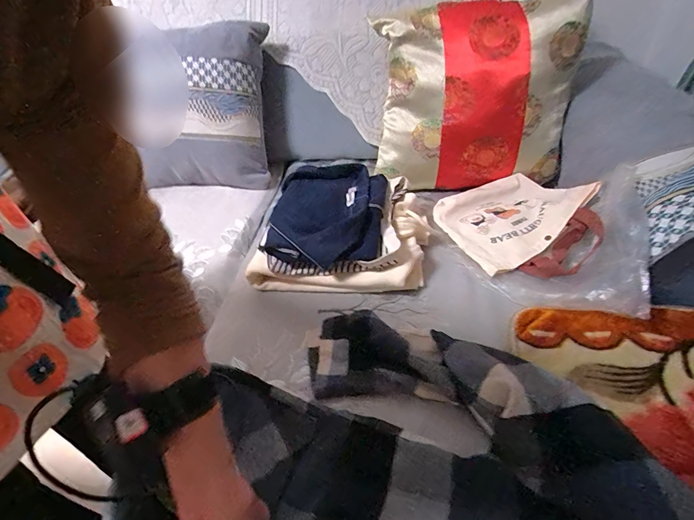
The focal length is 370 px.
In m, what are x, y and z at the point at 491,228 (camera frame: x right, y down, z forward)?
(0.288, -0.062, 0.730)

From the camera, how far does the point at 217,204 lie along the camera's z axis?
96.6cm

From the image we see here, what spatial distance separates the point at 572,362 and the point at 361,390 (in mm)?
295

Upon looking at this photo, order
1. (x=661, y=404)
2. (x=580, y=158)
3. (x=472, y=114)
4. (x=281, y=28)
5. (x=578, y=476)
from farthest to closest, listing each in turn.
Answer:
(x=580, y=158) > (x=281, y=28) > (x=472, y=114) > (x=661, y=404) > (x=578, y=476)

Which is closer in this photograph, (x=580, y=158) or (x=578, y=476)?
(x=578, y=476)

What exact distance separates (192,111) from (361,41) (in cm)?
44.9

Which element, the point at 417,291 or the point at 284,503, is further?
the point at 417,291

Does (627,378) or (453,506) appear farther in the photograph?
(627,378)

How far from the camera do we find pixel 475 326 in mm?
579

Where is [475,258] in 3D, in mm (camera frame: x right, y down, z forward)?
(241, -2, 687)

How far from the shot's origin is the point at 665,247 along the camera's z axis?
52.4 cm

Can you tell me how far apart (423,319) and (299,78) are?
0.725 m

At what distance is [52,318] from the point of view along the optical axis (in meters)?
0.456

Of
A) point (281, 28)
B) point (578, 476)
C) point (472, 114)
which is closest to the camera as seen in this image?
point (578, 476)

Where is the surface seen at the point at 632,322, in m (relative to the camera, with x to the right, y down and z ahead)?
(0.427, 0.094, 0.547)

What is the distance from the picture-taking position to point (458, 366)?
47.3cm

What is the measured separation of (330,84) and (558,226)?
655 millimetres

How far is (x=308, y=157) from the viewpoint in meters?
1.046

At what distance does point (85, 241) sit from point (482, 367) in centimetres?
43.3

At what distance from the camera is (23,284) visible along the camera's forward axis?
42.3cm

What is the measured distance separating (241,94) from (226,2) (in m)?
0.261

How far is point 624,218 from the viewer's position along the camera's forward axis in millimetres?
574

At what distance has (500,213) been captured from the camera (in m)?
0.779
